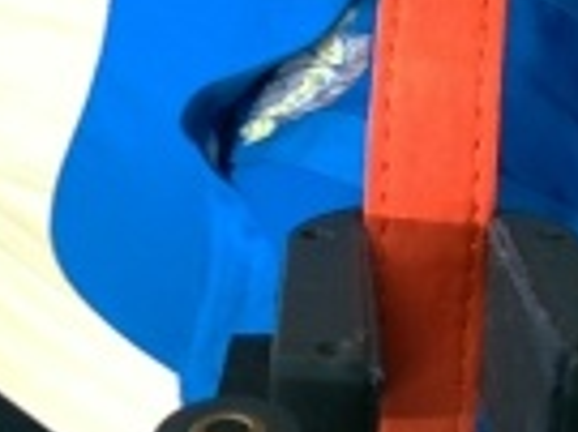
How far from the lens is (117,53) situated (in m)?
0.305

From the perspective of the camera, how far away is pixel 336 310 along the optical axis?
0.087 m

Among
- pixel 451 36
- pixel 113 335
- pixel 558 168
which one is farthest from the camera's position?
pixel 113 335

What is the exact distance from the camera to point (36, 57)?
0.353 meters

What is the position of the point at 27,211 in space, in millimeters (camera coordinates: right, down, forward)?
(-94, -2, 343)

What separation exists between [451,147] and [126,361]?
0.669ft

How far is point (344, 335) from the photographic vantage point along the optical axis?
0.269ft

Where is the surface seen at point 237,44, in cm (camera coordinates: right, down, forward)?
(-1.5, -5.1, 27.7)

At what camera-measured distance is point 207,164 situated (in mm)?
278

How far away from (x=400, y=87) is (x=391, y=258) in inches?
0.85

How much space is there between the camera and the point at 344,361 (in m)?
0.078

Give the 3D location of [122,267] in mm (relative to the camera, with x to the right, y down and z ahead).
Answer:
(-50, 16, 284)

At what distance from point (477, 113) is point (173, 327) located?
175mm

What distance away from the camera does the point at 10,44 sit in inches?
14.42

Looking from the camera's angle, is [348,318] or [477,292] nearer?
[348,318]

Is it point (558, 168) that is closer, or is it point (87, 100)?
point (558, 168)

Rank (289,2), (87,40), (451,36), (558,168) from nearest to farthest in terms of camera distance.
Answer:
(451,36)
(558,168)
(289,2)
(87,40)

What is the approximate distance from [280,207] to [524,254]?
123 mm

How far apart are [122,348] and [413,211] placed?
20.0cm

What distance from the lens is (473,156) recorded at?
11.3cm

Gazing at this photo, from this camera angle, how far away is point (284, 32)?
0.265 m

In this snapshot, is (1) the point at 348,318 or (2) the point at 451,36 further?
(2) the point at 451,36

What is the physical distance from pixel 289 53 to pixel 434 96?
0.501 feet
